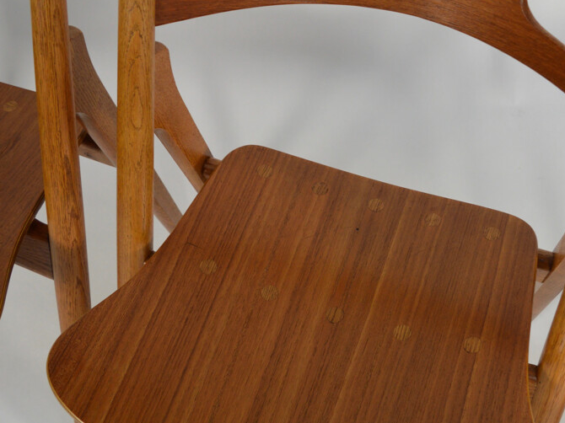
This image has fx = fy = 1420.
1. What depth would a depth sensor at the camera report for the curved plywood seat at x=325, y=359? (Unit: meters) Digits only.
1.32
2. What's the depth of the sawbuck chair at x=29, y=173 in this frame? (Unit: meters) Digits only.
1.46
